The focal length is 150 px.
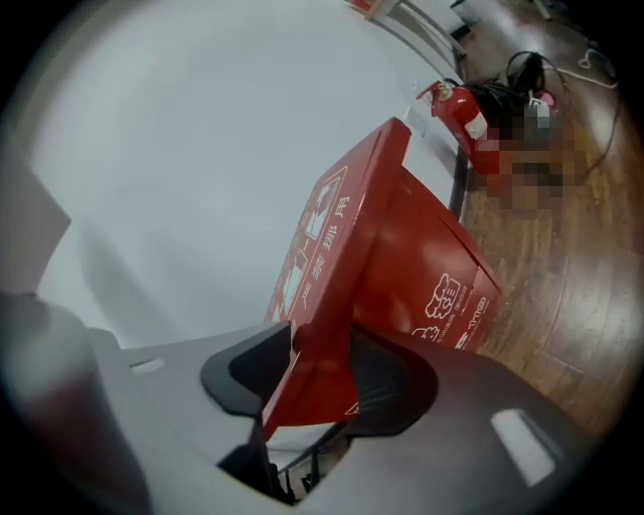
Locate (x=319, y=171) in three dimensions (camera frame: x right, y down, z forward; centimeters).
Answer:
(-0.8, -18.3, 30.6)

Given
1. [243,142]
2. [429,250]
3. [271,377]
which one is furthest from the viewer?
[243,142]

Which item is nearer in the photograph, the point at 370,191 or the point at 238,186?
the point at 370,191

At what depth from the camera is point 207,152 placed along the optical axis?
9.47 inches

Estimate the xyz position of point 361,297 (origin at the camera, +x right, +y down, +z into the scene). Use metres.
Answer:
(0.025, 0.027, 0.096)

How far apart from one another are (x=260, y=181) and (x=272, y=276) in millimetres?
201

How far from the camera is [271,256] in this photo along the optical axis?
309 mm

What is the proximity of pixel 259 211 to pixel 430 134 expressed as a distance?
0.529 metres

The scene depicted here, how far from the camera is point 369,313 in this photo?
99 millimetres

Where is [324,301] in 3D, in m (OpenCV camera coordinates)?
(0.001, 0.025, 0.083)

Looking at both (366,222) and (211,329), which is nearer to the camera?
(366,222)

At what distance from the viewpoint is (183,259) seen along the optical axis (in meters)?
0.266

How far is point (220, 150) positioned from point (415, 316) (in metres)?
0.424

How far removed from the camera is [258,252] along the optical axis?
30.3cm

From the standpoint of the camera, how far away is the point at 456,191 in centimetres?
34.9

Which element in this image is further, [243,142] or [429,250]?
[243,142]

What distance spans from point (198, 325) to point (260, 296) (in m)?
0.187

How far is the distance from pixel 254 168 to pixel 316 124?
176 mm

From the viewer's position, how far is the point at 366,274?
0.312 ft

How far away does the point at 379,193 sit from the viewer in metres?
0.078

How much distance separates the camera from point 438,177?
13.28 inches

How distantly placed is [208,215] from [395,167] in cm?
34.4

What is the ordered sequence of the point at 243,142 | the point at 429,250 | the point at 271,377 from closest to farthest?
the point at 271,377, the point at 429,250, the point at 243,142
